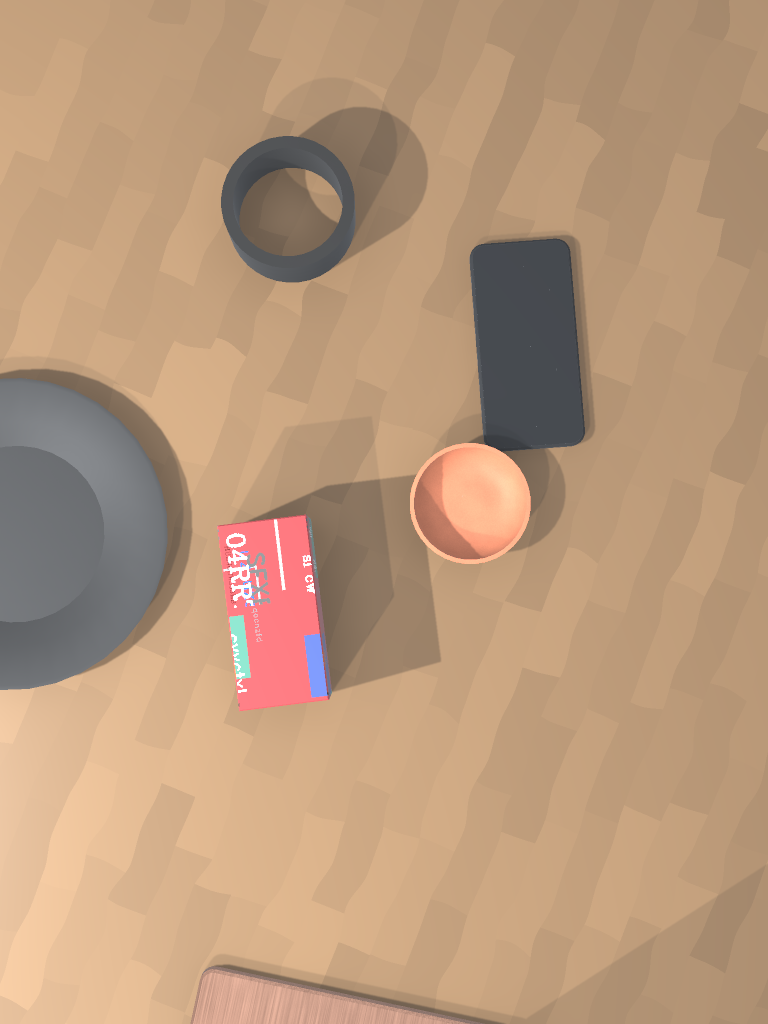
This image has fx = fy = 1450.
Q1. From this vantage point, how far off is the bowl at (470,503)? A rough figure will do.
A1. ~1.04 m

Q2. depth of the spot at (720,876)
A rough figure will do.
A2. ~1.03 m

Q3. Distance of the phone at (527,345) from camera < 2.4 m?
A3. yes

Q4. Is the spot at (604,389) less than 2 m from the camera?
A4. yes

